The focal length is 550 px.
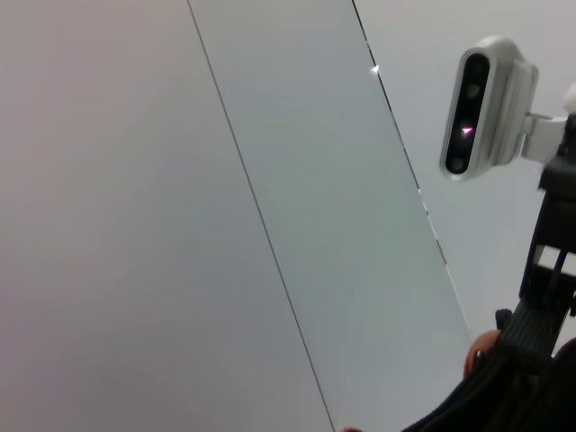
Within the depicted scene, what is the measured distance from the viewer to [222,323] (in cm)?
53.9

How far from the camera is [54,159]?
1.469 ft

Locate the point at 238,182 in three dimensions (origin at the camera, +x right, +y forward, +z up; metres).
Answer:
(-0.048, 0.601, 0.040)

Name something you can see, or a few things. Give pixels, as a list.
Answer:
- bag (504, 410)

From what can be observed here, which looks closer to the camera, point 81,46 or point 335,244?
point 81,46

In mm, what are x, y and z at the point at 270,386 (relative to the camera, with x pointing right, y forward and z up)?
(-12, 565, -173)

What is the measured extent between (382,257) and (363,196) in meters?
0.093

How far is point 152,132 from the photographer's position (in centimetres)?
52.8

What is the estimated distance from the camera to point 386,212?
0.832 meters

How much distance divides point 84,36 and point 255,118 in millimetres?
215

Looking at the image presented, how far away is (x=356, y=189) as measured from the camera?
0.784m

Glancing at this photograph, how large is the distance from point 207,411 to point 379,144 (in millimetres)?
517

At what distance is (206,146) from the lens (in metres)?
0.578

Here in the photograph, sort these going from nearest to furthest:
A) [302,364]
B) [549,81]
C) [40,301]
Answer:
1. [40,301]
2. [302,364]
3. [549,81]

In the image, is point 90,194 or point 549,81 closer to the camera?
point 90,194

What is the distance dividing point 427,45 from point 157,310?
0.606 m

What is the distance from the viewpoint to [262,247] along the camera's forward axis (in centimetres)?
60.6

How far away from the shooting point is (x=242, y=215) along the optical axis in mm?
593
